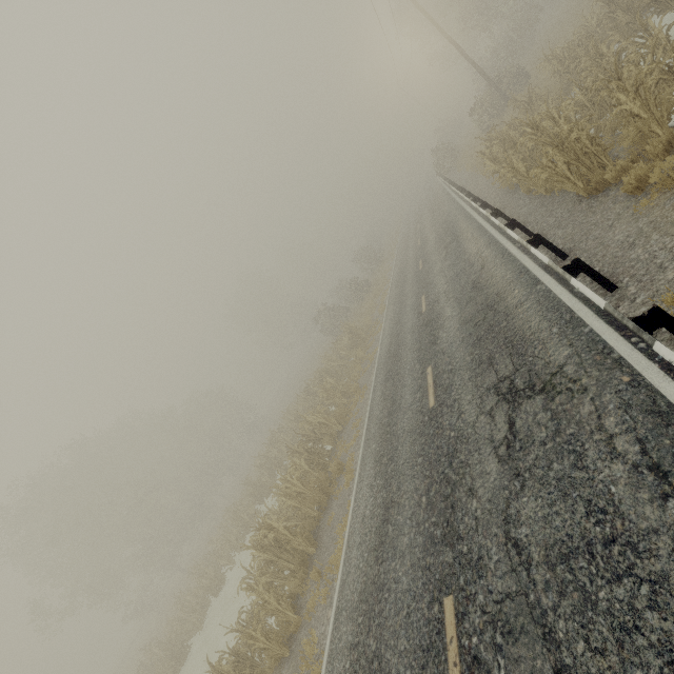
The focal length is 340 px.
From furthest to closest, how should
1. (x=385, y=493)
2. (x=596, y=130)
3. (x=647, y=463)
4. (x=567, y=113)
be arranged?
(x=596, y=130)
(x=567, y=113)
(x=385, y=493)
(x=647, y=463)

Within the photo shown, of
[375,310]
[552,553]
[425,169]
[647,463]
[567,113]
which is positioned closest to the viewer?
[647,463]

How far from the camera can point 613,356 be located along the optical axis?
462cm

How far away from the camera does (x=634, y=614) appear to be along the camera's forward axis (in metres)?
2.88

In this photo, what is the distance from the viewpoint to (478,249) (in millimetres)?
12023

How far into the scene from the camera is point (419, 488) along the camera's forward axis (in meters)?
6.67

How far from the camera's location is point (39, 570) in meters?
30.4

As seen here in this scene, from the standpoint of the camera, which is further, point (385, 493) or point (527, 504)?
point (385, 493)

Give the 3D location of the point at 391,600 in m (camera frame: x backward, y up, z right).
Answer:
(-5.57, -4.36, 0.90)

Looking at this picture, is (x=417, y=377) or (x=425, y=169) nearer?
(x=417, y=377)

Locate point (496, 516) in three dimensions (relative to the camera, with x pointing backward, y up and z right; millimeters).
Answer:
(-4672, -2489, 2212)

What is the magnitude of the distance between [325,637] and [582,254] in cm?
952

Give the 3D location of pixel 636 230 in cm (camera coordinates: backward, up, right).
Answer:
(-588, 186, 522)

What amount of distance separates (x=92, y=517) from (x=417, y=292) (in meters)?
33.6

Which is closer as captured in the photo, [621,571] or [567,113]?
[621,571]

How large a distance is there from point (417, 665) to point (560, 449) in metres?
3.40

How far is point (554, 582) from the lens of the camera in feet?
11.7

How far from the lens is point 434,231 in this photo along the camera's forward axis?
21.3 meters

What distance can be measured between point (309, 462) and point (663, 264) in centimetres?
1151

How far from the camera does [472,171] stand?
898 inches
